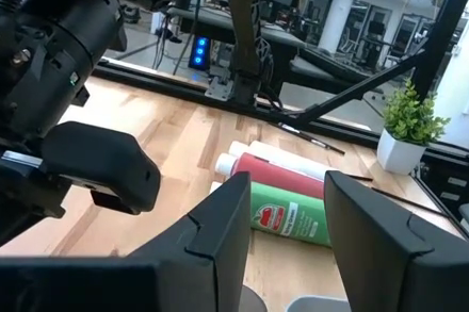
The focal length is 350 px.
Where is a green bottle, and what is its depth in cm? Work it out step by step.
Location: (288, 212)
Opposite edges: (285, 235), (295, 194)
Span in the image = √((295 - 285)² + (235 - 194)²) = 42 px
Physical span ≈ 4.7 cm
Distance from the camera = focal length × physical span / span in the image = 350 × 4.7 / 42 = 39.2 cm
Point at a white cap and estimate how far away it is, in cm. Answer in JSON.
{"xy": [226, 162], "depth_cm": 45.9}
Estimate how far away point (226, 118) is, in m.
0.704
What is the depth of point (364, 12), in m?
4.426
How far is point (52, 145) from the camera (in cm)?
15.2
